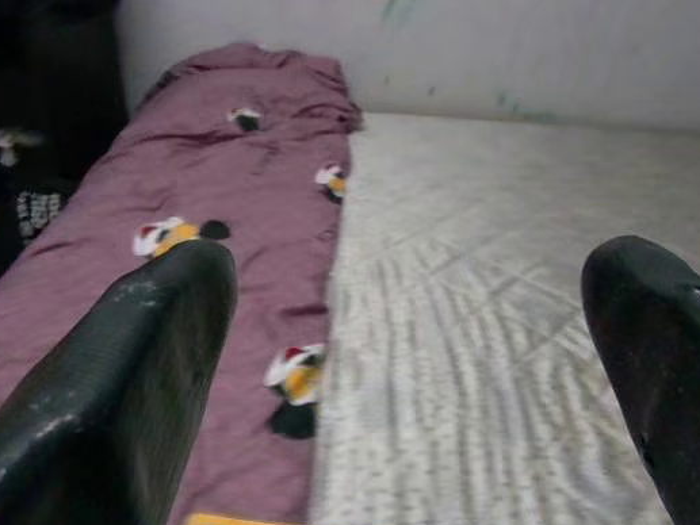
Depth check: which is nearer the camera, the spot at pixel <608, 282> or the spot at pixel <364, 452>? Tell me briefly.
The spot at pixel <608, 282>, by the look of it.
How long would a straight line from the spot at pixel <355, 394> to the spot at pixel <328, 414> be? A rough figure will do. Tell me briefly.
About 4cm.
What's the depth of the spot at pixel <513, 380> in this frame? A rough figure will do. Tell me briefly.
Around 63cm.
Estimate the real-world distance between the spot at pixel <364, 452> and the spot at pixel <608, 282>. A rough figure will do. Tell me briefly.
Just about 49cm.
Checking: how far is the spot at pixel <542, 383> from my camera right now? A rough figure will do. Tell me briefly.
It's 63cm away.
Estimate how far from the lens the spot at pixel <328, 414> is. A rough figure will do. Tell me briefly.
Roughly 58cm.
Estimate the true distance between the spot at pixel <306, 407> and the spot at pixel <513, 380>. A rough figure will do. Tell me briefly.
It's about 24cm.
